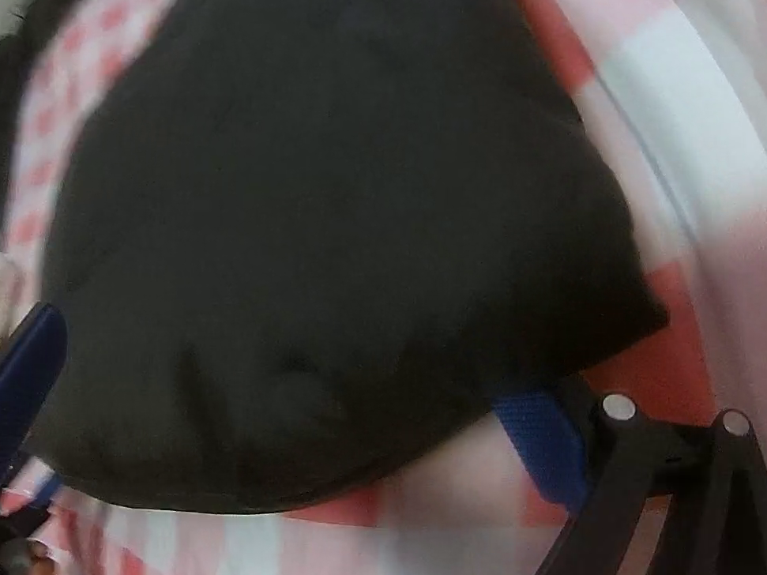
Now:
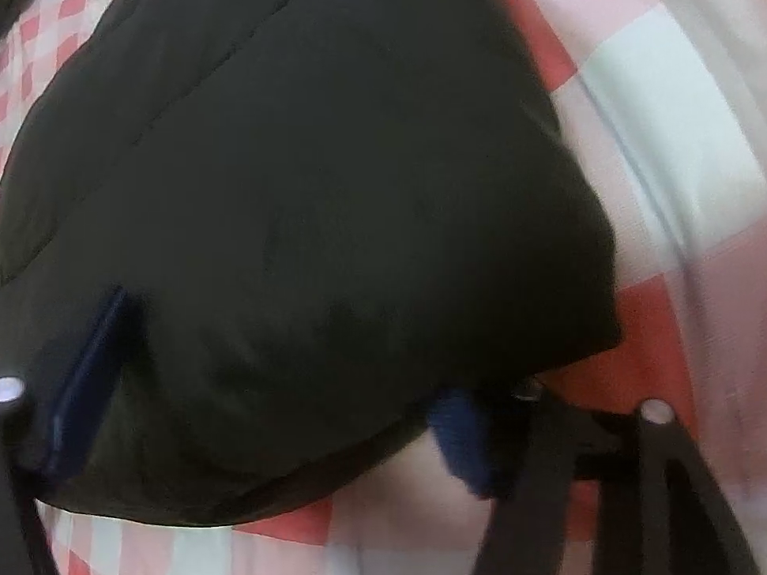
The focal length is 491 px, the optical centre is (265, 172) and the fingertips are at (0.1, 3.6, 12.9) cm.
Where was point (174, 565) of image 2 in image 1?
[228, 554]
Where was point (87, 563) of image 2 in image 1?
[140, 558]
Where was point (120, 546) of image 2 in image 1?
[174, 539]
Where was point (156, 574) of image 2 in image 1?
[209, 564]
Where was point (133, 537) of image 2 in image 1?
[188, 528]
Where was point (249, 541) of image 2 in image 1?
[300, 526]
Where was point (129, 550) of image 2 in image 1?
[183, 542]
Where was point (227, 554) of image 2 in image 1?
[278, 540]
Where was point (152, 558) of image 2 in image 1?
[206, 548]
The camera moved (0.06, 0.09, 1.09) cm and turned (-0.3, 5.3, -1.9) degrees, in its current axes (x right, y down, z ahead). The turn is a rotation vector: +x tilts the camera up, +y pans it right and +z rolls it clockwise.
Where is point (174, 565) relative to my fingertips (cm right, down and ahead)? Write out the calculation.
Same point in image 1: (228, 554)
Lens distortion: too large to triangulate
Depth by eye ≈ 15.9 cm
Right of the camera ≈ -4.0 cm
Down from the camera ≈ 17.0 cm
From the fingertips = (right, down, depth) - fingertips = (-4.0, 17.0, 15.9) - (0.1, 3.6, 12.9) = (-4.1, 13.4, 3.0) cm
Between the fingers? no
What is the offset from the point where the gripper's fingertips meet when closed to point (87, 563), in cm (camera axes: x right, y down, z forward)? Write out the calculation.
Same point in image 1: (140, 558)
Lens distortion: too large to triangulate
Depth by eye ≈ 21.1 cm
Right of the camera ≈ -10.8 cm
Down from the camera ≈ 23.7 cm
From the fingertips = (right, down, depth) - fingertips = (-10.8, 23.7, 21.1) - (0.1, 3.6, 12.9) = (-10.9, 20.1, 8.2) cm
Between the fingers? no
